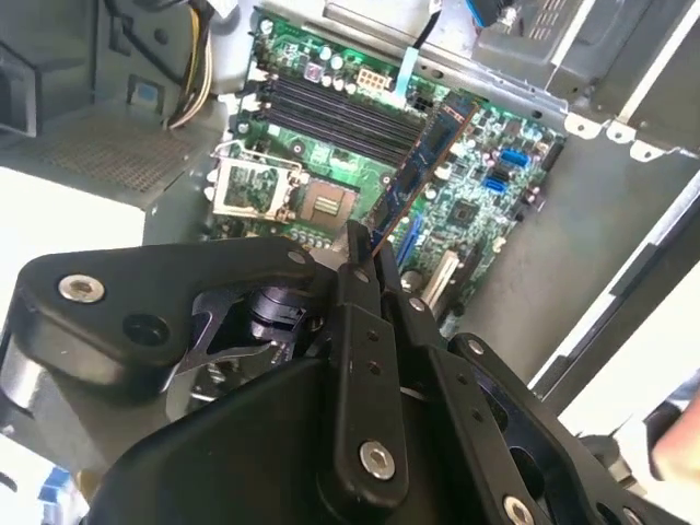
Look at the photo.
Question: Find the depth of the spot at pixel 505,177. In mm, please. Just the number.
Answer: 339

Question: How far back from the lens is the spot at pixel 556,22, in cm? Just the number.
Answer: 19.7

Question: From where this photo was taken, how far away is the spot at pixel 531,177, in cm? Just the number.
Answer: 34.7

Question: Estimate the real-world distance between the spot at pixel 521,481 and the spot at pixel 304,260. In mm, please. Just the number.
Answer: 70

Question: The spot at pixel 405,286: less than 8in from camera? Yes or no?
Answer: No.

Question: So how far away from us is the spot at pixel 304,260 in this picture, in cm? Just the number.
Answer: 11.4

